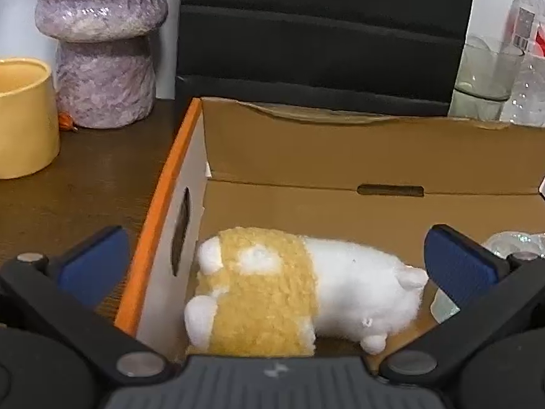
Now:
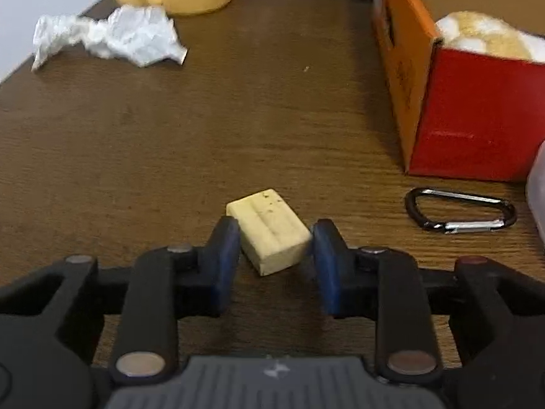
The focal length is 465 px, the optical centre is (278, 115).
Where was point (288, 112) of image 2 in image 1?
hidden
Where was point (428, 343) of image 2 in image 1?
on the gripper
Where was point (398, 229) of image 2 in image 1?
out of view
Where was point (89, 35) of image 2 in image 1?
out of view
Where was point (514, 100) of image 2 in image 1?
hidden
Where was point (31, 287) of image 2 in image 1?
on the gripper
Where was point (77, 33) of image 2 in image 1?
out of view
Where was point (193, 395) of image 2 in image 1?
on the gripper
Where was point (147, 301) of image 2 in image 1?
on the gripper
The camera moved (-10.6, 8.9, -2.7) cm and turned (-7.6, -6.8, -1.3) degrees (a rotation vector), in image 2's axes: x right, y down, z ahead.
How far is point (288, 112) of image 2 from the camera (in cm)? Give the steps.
Match in image 1: hidden, so can't triangulate
Depth ≈ 26.8 cm
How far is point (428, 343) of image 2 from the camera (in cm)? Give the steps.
Match in image 1: it moves with the camera, so can't triangulate
Depth ≈ 6.4 cm
